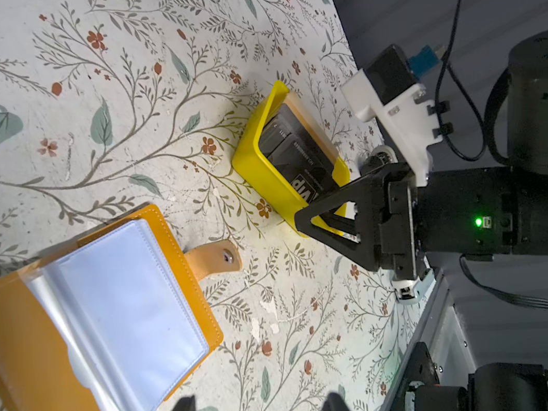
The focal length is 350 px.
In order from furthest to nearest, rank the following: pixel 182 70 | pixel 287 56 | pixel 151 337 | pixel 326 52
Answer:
pixel 326 52 > pixel 287 56 > pixel 182 70 > pixel 151 337

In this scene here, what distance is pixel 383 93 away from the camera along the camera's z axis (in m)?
0.25

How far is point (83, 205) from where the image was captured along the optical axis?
20.4 centimetres

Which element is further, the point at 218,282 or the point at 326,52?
the point at 326,52

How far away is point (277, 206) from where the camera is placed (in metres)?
0.33

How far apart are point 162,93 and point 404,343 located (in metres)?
0.43

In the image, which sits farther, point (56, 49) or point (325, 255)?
point (325, 255)

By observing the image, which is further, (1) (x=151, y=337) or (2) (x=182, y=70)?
(2) (x=182, y=70)

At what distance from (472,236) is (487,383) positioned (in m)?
0.23

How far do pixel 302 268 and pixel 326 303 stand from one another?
48 millimetres

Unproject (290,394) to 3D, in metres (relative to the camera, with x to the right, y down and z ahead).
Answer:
(0.013, 0.150, 0.292)

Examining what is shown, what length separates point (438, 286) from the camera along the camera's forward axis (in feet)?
2.10

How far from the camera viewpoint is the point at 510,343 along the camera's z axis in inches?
25.79

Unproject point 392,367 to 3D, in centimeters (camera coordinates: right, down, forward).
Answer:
(14.7, 19.0, 43.7)

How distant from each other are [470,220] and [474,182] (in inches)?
0.93

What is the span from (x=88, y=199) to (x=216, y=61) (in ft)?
0.60

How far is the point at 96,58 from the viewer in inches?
9.30

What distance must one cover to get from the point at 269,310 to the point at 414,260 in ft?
0.41

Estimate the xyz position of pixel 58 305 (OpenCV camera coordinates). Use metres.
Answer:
(-0.110, 0.048, 0.171)

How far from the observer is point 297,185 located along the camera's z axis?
0.33 m

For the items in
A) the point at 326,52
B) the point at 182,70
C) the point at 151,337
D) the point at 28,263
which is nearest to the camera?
the point at 28,263

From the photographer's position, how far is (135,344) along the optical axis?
19.5 centimetres

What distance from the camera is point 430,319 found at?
57.1 centimetres
